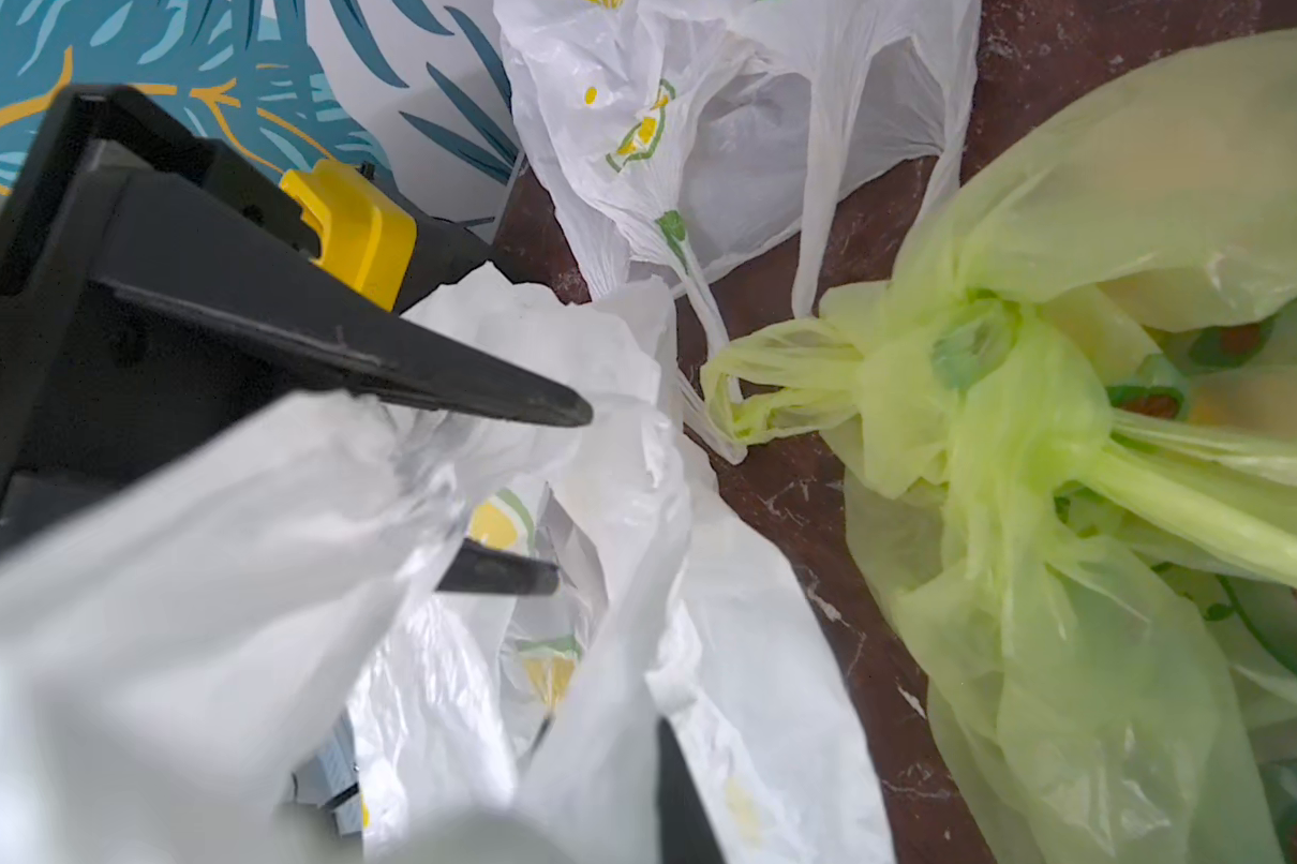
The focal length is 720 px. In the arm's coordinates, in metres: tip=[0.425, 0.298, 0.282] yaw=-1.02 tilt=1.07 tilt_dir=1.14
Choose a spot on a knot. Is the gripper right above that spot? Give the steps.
Knot: at (970, 354)
Spot straight below the gripper: (1007, 692)
Gap right in the picture ~ 0.013 m, ignoring height (the point only appears left of the landing spot because of the viewpoint)
Gap up in the picture ~ 0.082 m
Picture right, in the arm's axes = (cos(yaw), sin(yaw)) = (cos(-1.02), sin(-1.02)) = (0.523, -0.852)
Picture up, in the arm's axes = (-sin(yaw), cos(yaw)) = (0.852, 0.523)
Move = gap right * picture right + gap up * picture up = 0.013 * (0.523, -0.852) + 0.082 * (0.852, 0.523) = (0.077, 0.032) m
Goal = tip + move = (0.425, 0.298) + (0.077, 0.032) = (0.502, 0.330) m
Distance to move = sqrt(0.077**2 + 0.032**2) = 0.083 m
Lined up (within 0.02 m)? 0.083 >= 0.02, so no
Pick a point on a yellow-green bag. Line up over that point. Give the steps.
Yellow-green bag: at (1146, 266)
Spot straight below the gripper: (1007, 692)
Gap right in the picture ~ 0.054 m
Gap up in the picture ~ 0.096 m
Picture right, in the arm's axes = (cos(yaw), sin(yaw)) = (cos(-1.02), sin(-1.02)) = (0.523, -0.852)
Picture up, in the arm's axes = (-sin(yaw), cos(yaw)) = (0.852, 0.523)
Move = gap right * picture right + gap up * picture up = 0.054 * (0.523, -0.852) + 0.096 * (0.852, 0.523) = (0.110, 0.004) m
Goal = tip + move = (0.425, 0.298) + (0.110, 0.004) = (0.535, 0.302) m
Distance to move = sqrt(0.110**2 + 0.004**2) = 0.110 m
Lined up before moving (within 0.02 m)? 0.110 >= 0.02, so no
